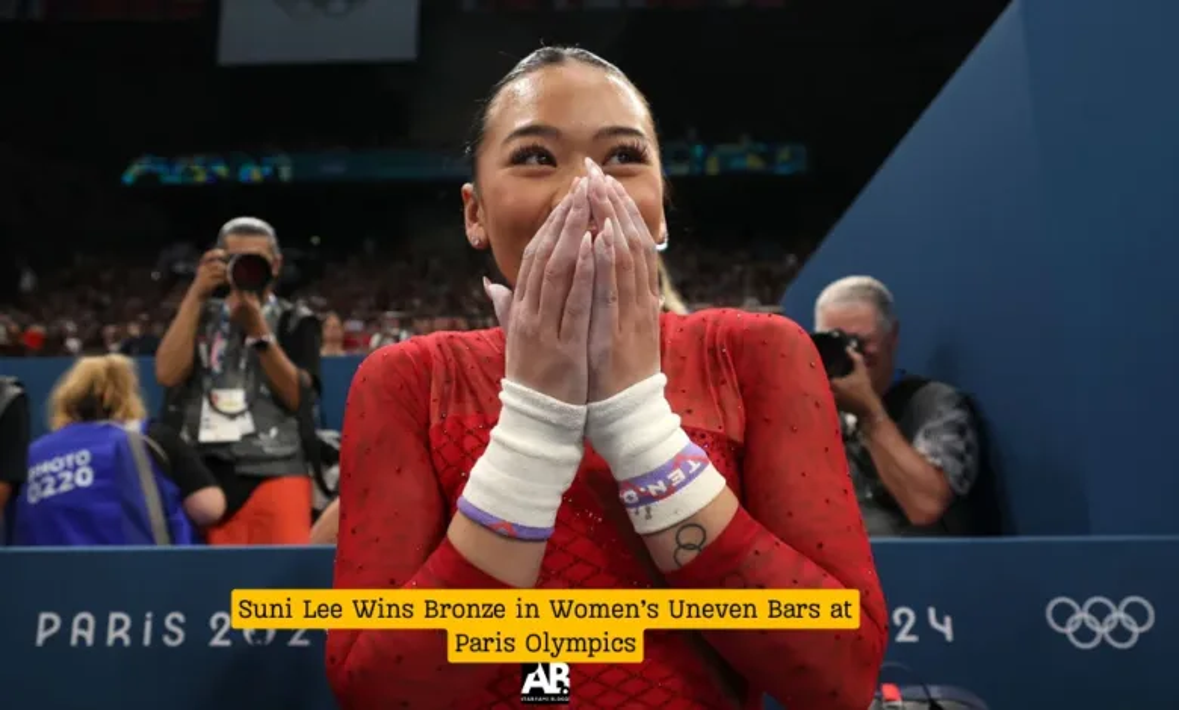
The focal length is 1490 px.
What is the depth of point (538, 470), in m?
1.004
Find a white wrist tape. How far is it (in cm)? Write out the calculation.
Location: (525, 464)
Endpoints: (499, 532), (552, 398)
Apparent size = √((552 - 499)² + (532 - 398)²) = 144 px
Actual size ≈ 9.8 cm
Distance from the camera = focal length × actual size / apparent size = 1490 × 9.8 / 144 = 101.4 cm
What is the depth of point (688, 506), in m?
1.007
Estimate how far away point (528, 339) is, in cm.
101.4
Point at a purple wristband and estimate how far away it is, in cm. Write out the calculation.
Location: (502, 524)
Endpoints: (458, 508), (547, 538)
Apparent size = √((547 - 458)² + (538 - 508)²) = 94 px
Actual size ≈ 6.3 cm
Distance from the camera = focal length × actual size / apparent size = 1490 × 6.3 / 94 = 99.9 cm
